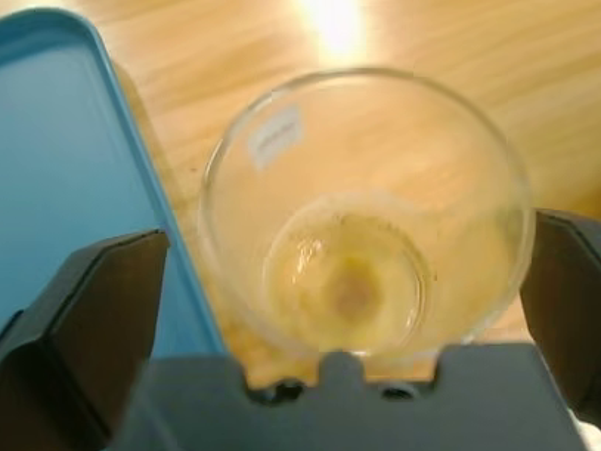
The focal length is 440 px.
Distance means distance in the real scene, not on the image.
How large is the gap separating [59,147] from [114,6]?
0.280 ft

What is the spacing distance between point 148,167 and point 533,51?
188mm

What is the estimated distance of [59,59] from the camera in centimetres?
22.7

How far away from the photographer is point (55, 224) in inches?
7.54

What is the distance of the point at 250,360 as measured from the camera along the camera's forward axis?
164mm

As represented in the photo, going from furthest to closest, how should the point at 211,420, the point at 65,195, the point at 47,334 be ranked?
1. the point at 65,195
2. the point at 47,334
3. the point at 211,420

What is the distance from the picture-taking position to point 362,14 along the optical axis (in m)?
0.229

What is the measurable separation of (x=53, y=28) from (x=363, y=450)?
25.6 centimetres

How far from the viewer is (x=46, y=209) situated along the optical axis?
195mm

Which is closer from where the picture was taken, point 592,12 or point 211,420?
point 211,420

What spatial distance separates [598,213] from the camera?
177mm

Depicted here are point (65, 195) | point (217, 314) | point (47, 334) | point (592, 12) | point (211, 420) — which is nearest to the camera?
point (211, 420)

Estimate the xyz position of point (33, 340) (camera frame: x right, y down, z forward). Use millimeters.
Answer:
(-43, 19, 72)

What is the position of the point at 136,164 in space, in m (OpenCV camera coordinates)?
(-0.071, -0.026, 0.200)

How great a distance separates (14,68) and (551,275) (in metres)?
0.251

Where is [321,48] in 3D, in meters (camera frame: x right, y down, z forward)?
(0.010, -0.086, 0.222)

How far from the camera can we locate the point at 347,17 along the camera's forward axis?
0.751ft

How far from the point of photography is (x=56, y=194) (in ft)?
0.647

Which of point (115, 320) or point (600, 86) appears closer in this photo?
point (115, 320)

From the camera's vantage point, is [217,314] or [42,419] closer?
[42,419]

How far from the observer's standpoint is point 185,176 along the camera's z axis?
0.198 metres

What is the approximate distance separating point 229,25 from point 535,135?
157mm

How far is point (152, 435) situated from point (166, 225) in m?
0.143
